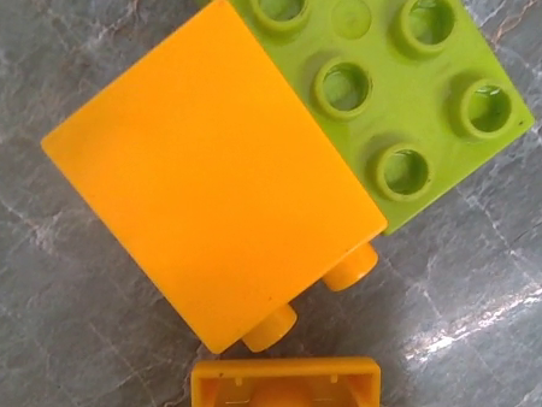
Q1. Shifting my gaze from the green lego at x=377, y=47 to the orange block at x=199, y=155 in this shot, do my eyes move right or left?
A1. left

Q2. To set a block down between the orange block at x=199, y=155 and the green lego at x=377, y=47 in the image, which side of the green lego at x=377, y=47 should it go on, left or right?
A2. left

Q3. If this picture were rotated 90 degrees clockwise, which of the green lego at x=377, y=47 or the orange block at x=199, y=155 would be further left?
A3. the orange block

